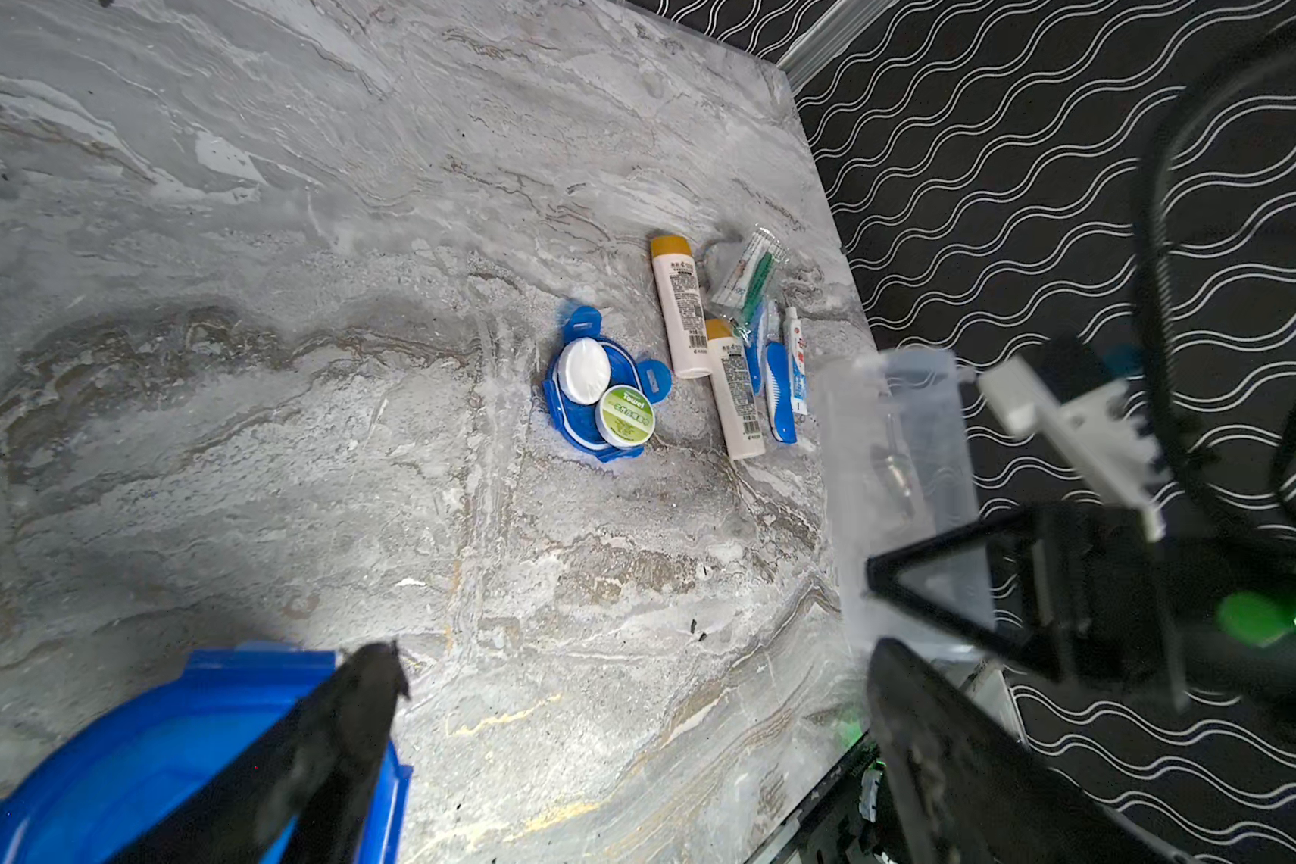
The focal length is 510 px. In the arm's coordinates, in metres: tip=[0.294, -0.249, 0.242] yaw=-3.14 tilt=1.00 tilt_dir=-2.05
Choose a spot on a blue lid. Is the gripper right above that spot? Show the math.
Blue lid: at (107, 786)
Where the gripper would land: (378, 626)
Gap right in the image ≈ -0.077 m
Gap up in the image ≈ -0.023 m
Image right, in the arm's axes = (cos(yaw), sin(yaw)) = (cos(-3.14), sin(-3.14)) = (-1.000, -0.002)
Image up, in the arm's axes = (-sin(yaw), cos(yaw)) = (0.002, -1.000)
Move = gap right × image right + gap up × image up = -0.077 × (-1.000, -0.002) + (-0.023) × (0.002, -1.000) = (0.077, 0.023) m
Target = tip + move = (0.294, -0.249) + (0.077, 0.023) = (0.371, -0.226) m
Length of the move = √(0.077² + 0.023²) = 0.080 m
Lined up (within 0.02 m)? 0.080 ≥ 0.02, so no
